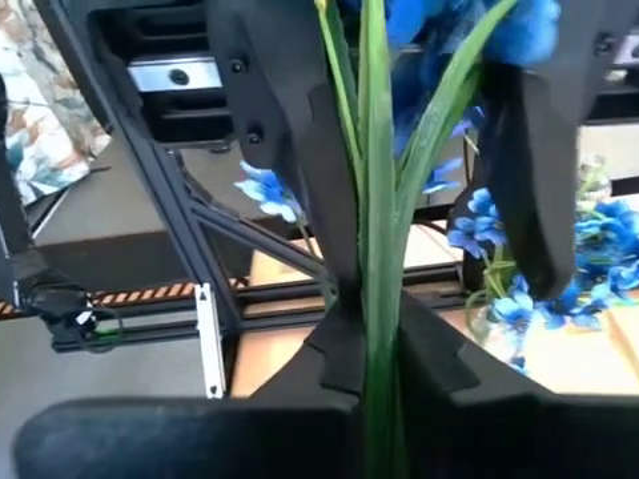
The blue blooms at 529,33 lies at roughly 102 mm from the camera.
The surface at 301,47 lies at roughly 104 mm from the camera.
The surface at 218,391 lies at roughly 554 mm from the camera.
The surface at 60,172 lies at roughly 2781 mm from the camera.
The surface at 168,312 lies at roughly 680 mm from the camera.
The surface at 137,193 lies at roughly 2633 mm from the camera.
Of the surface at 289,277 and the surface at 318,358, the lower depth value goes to the surface at 318,358.
